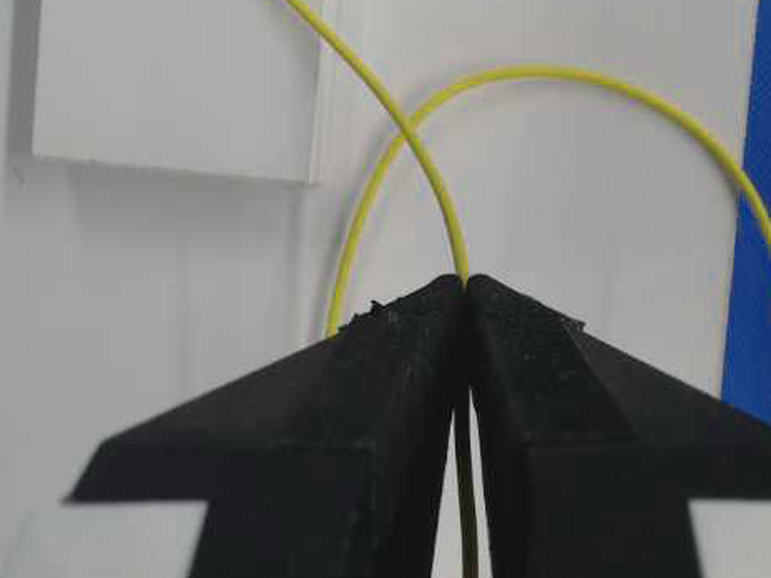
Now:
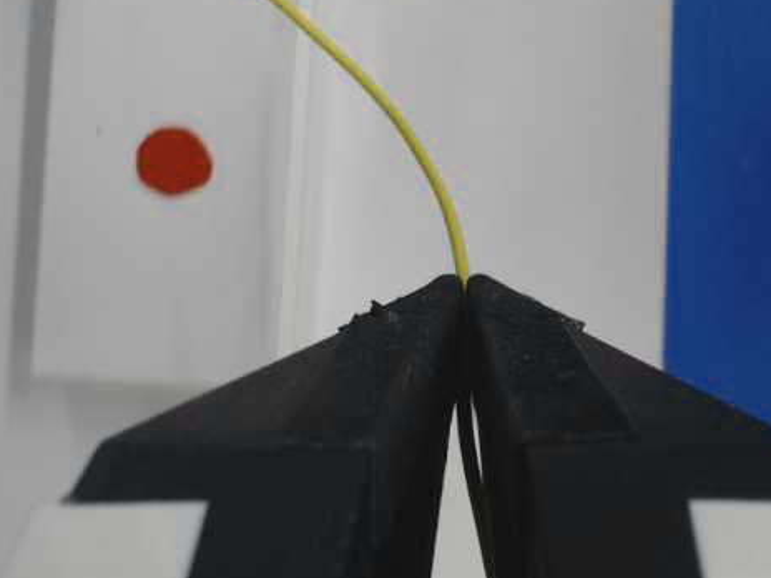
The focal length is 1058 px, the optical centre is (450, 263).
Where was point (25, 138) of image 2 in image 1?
out of view
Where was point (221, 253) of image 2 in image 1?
[249, 27]
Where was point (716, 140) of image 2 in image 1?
out of view
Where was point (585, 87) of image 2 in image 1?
out of view
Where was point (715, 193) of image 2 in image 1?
out of view
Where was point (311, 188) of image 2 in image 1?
out of view
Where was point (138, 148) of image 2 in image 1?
out of view
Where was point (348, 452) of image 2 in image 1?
on the gripper
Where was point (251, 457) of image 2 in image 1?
on the gripper
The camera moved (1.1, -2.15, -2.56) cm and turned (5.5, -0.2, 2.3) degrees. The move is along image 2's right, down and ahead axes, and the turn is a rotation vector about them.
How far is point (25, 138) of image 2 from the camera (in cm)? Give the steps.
Match in image 1: out of view, so can't triangulate
Estimated depth: about 24.7 cm
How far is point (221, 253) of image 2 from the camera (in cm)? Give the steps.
Match in image 1: (249, 27)
Lens distortion: small
Corrected for the turn = (249, 27) rotated by (-5.5, 0.2, -2.3) degrees = (249, 140)
Disparity in y = 140 - 253 = -113 px
Pixels from centre = 140 - 263 = -123 px
Depth = (focal length * move down - pixels from centre * move ahead) / disparity = (1058 * (-2.15) - (-123) * (-2.56)) / (-113) = (-2274.7 - 314.88) / (-113) = -2589.58 / (-113) = 22.9 cm
